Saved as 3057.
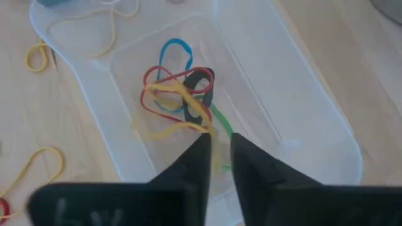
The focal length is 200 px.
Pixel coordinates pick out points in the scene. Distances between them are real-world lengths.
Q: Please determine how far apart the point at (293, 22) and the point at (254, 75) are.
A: 2.7 inches
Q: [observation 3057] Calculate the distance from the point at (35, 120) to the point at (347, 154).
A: 11.5 inches
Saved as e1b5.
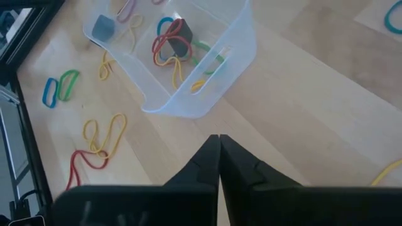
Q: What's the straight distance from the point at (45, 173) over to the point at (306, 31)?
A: 18.3 inches
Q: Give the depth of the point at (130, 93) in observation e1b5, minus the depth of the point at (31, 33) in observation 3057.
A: 4.1 inches
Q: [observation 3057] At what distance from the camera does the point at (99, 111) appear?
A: 7.6 inches
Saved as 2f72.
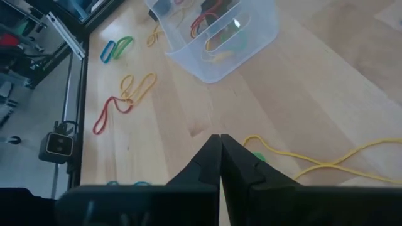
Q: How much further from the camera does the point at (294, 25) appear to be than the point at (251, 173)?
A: 7.2 inches
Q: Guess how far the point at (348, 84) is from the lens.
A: 7.5 inches
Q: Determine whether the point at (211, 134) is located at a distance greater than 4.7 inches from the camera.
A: Yes
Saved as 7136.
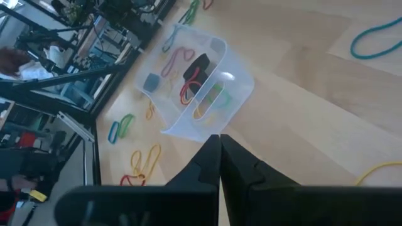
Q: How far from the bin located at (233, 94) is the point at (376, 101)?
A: 5.6 inches
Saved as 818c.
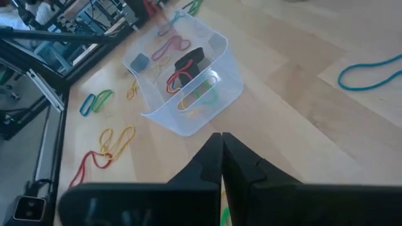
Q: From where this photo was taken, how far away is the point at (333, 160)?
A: 7.6 inches
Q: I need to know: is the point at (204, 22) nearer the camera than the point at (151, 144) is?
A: No
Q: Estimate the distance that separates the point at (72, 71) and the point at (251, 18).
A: 22.9 inches
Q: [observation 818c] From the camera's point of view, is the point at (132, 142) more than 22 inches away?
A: No
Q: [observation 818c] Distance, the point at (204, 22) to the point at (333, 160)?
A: 14.4 inches
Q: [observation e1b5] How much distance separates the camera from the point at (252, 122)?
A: 8.5 inches
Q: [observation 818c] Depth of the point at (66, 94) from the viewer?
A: 24.9 inches
